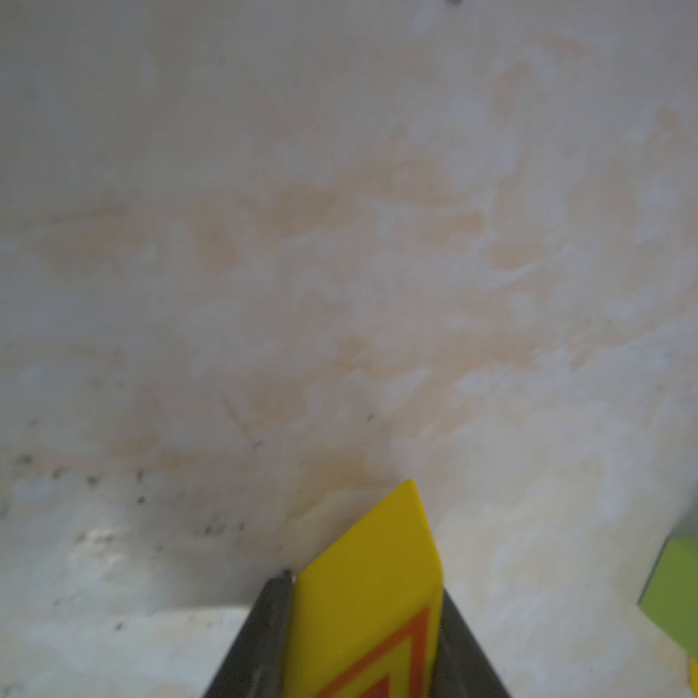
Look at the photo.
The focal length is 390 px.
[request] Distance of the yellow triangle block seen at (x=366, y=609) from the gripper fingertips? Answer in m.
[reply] Around 0.027 m to the yellow triangle block seen at (x=366, y=609).
